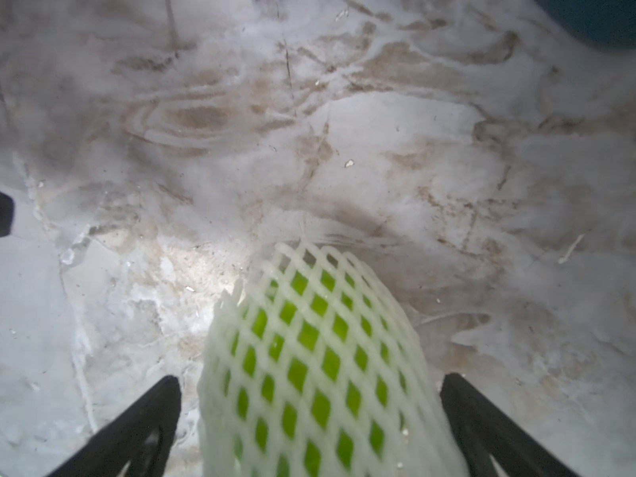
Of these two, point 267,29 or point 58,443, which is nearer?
point 267,29

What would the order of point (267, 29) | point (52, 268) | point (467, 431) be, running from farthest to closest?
point (52, 268)
point (267, 29)
point (467, 431)

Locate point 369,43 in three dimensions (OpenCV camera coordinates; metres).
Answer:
(0.022, -0.079, 0.117)

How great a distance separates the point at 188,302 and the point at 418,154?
0.433 ft

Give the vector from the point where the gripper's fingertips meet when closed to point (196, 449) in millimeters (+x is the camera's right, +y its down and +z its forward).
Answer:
(-67, 61, 55)

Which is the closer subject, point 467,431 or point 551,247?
point 467,431

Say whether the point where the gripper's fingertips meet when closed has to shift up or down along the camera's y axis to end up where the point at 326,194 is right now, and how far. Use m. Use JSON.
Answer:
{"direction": "up", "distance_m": 0.069}

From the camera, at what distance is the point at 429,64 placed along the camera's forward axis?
0.117 m

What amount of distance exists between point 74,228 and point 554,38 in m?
0.237

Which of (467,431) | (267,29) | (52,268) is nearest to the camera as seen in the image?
(467,431)

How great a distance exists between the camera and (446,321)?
134 millimetres

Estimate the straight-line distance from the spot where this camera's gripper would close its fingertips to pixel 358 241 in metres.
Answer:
0.063

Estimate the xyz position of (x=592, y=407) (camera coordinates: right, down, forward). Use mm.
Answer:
(139, 80, 138)

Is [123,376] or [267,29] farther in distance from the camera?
[123,376]

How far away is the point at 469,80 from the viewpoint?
4.64 inches

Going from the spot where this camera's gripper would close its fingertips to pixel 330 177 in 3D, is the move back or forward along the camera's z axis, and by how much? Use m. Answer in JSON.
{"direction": "forward", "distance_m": 0.030}

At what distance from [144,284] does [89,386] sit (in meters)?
0.068

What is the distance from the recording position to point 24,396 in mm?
150

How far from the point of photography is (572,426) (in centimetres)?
14.0

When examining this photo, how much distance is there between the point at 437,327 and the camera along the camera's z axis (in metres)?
0.135

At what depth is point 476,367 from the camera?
13.7 cm

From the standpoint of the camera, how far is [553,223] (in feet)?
0.412

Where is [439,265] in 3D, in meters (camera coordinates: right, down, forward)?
(0.058, 0.012, 0.130)

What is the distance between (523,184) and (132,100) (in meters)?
0.184

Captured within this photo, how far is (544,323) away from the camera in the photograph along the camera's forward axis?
13.3cm

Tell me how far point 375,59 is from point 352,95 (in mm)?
17
